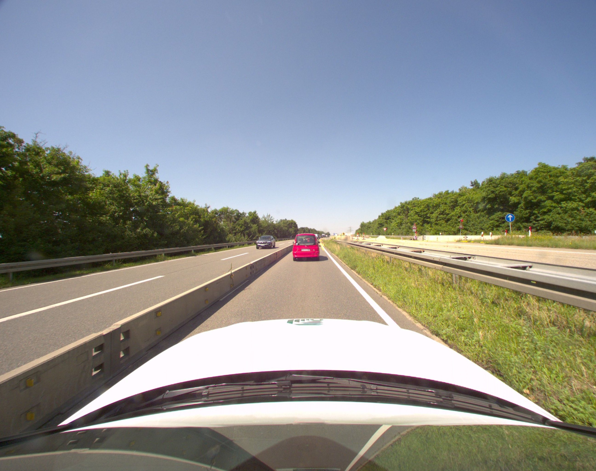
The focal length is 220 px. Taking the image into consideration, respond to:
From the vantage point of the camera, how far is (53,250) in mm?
10390

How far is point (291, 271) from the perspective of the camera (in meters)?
9.55

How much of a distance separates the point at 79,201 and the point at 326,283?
16.8 meters

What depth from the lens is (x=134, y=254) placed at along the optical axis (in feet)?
43.1

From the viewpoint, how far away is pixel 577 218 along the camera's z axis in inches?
990

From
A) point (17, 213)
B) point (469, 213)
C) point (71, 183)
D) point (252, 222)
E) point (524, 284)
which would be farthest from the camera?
point (252, 222)

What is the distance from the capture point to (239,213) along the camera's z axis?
46.0m

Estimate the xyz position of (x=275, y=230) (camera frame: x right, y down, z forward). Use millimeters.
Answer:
(-8747, -1113, 74165)

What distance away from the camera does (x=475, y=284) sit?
4740 millimetres

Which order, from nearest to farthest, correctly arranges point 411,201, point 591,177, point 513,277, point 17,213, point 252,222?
point 513,277 → point 17,213 → point 591,177 → point 252,222 → point 411,201

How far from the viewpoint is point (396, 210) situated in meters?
78.7

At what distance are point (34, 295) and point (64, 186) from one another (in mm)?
9040

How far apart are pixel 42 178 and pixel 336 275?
15.4 m

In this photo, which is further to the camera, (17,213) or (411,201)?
(411,201)

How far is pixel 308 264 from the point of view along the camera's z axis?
11632 millimetres

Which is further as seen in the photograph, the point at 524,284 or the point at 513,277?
the point at 513,277

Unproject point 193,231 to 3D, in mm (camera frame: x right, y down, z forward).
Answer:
(-11852, -319, 24199)

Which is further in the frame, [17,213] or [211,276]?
[17,213]

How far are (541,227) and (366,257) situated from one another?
108ft

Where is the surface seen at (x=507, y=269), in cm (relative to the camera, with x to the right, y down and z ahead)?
(338, 57, 367)

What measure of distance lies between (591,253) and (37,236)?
24.5m

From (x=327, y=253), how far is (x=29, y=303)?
15.3m

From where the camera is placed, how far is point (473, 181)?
50.3m
